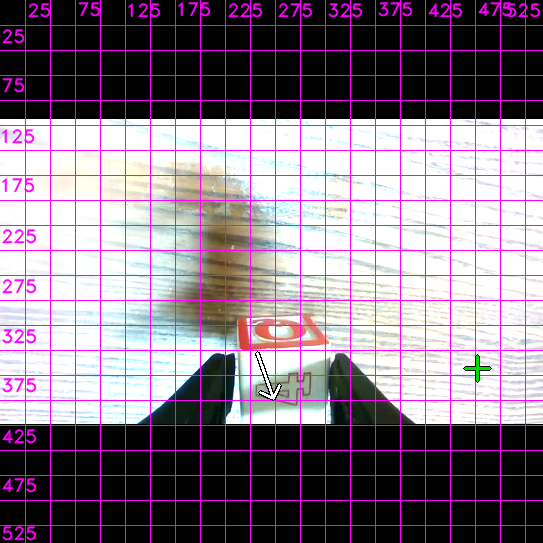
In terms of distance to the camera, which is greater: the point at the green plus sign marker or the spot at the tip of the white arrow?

point at the green plus sign marker

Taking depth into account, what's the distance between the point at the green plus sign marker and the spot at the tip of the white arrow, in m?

0.115

